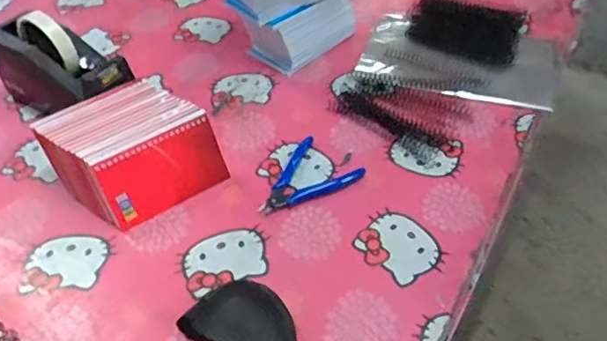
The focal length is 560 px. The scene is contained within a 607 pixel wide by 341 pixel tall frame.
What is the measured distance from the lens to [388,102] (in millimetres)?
710

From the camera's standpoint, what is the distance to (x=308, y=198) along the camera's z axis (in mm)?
601

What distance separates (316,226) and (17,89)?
43.7 centimetres

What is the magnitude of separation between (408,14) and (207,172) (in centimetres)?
40.3

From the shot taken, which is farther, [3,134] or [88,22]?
[88,22]

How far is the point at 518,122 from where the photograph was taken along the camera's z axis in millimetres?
684

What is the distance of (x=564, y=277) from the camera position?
1.582 metres

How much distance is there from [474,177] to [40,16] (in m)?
0.526

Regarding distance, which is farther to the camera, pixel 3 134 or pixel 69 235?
pixel 3 134

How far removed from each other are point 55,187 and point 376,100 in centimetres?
39.5

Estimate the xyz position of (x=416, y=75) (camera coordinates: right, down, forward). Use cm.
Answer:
(15.0, -12.6, 74.5)

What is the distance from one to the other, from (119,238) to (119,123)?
0.121 m

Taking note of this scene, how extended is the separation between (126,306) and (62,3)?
61.1 cm

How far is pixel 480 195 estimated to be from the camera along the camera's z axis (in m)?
0.608

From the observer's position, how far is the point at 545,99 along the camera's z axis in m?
0.779

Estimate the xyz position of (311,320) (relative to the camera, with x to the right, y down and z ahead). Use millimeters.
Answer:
(7, 136, 503)

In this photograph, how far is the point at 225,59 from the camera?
0.796 m

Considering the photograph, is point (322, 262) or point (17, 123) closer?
point (322, 262)

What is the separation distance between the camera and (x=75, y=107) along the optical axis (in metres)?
0.606

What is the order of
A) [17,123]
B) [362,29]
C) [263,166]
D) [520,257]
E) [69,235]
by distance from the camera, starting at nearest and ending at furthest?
[69,235] → [263,166] → [17,123] → [362,29] → [520,257]

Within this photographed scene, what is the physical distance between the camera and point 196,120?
59.5cm

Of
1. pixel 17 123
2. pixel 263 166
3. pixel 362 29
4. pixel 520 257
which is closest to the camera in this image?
pixel 263 166

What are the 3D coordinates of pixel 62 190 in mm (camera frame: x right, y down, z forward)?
(-268, 23, 620)
